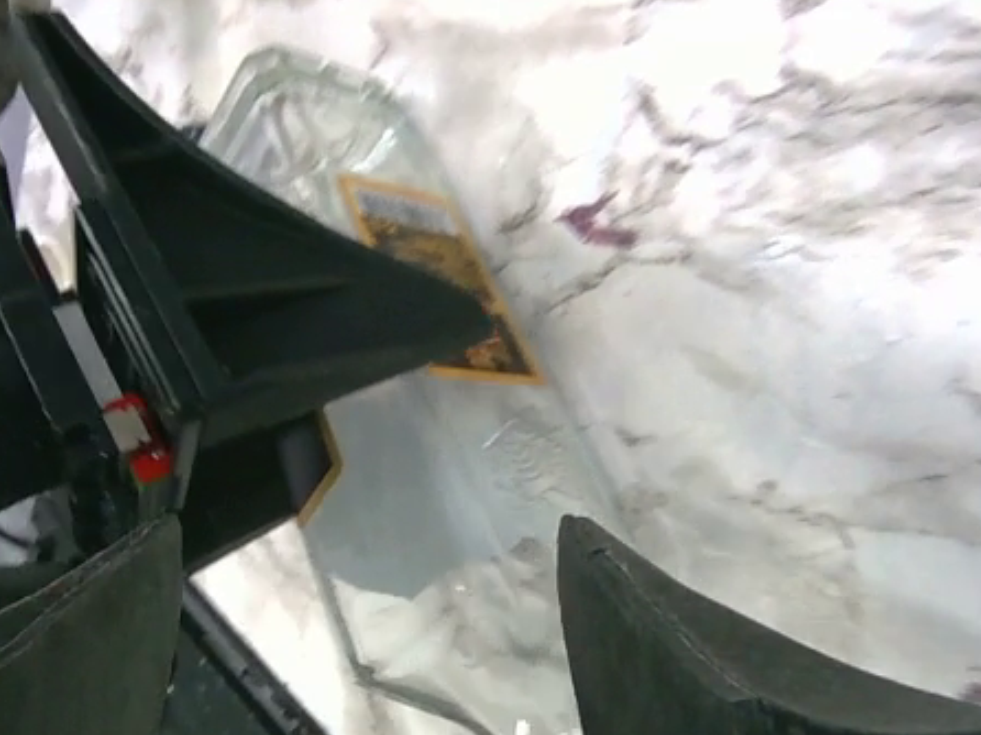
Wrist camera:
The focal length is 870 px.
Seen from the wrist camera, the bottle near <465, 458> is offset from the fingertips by 27 mm to the right.
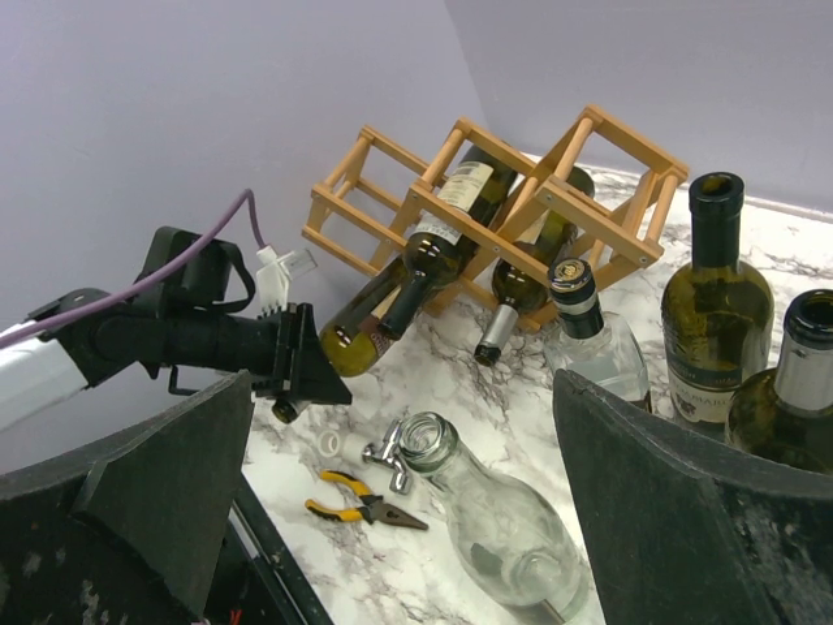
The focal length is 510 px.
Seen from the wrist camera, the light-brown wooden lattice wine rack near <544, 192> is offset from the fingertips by 118 mm to the right.
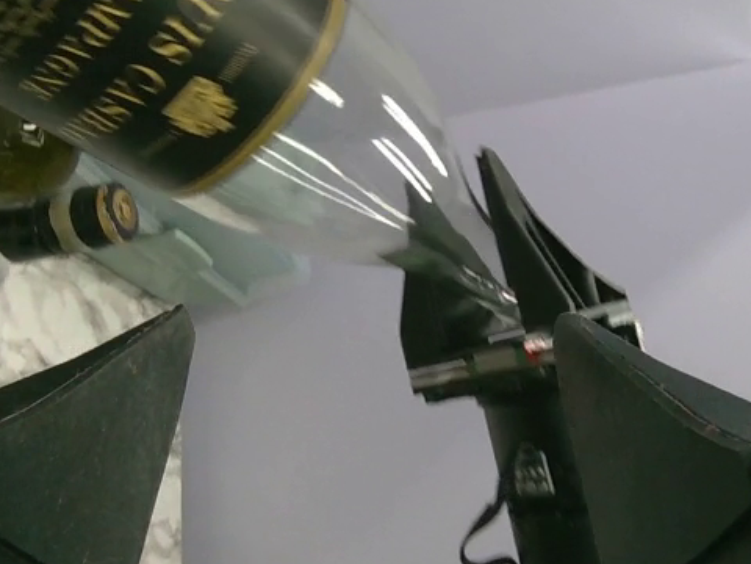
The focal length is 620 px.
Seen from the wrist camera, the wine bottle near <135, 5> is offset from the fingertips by 48 mm to the left.
